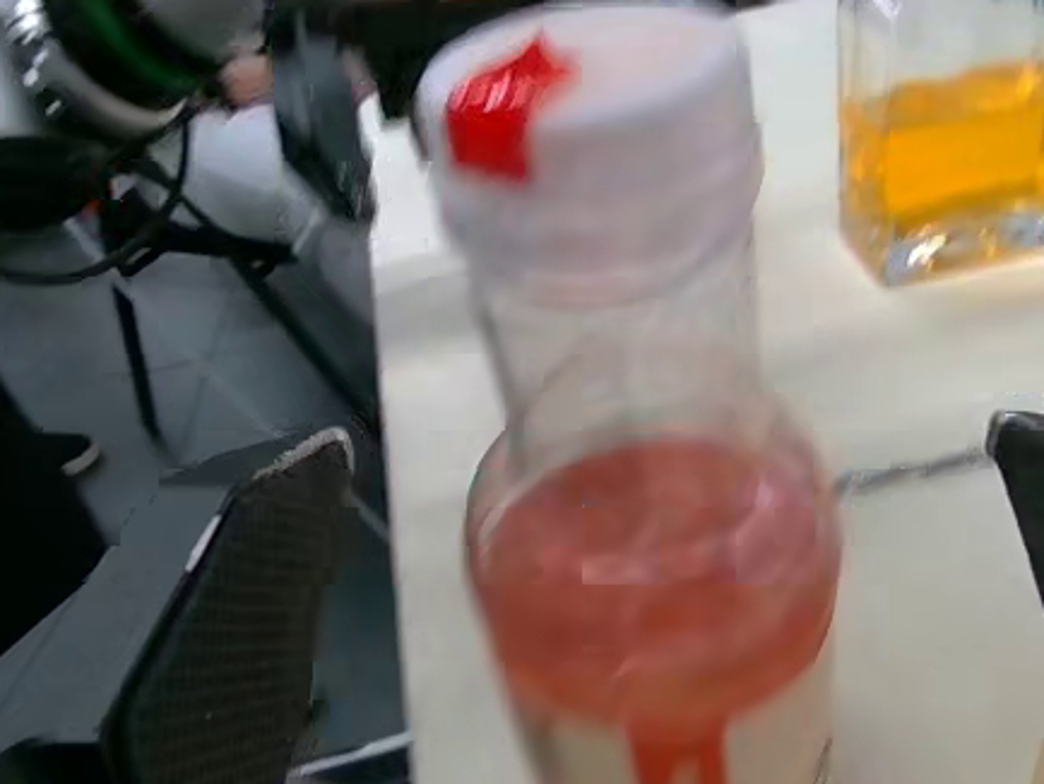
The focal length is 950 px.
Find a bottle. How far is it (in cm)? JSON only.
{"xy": [975, 49], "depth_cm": 36.1}
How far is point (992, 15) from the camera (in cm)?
35.9
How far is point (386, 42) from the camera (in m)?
0.223
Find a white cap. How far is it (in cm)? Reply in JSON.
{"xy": [633, 176], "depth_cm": 9.2}
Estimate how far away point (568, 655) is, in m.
0.133
